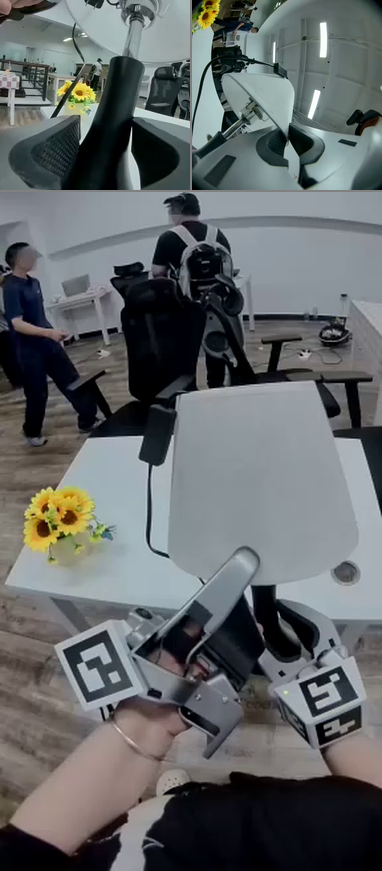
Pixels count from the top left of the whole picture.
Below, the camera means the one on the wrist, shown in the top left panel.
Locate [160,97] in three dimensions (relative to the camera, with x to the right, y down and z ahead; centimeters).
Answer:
(82.4, 5.8, 146.1)

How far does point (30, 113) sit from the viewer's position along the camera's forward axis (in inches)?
99.40

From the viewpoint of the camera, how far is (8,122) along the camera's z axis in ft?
6.202

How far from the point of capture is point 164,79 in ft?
4.723

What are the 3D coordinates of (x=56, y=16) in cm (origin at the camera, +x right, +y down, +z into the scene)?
(-112.7, -210.8, 287.4)

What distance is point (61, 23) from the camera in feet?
9.866

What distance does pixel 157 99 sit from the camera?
1.505 m

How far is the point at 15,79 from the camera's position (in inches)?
66.44

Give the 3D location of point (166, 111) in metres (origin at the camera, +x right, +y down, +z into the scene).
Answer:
(0.759, 0.210, 1.225)

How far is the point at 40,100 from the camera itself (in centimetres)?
327.3

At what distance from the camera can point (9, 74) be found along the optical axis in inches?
71.50

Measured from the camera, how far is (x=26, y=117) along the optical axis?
227.0cm
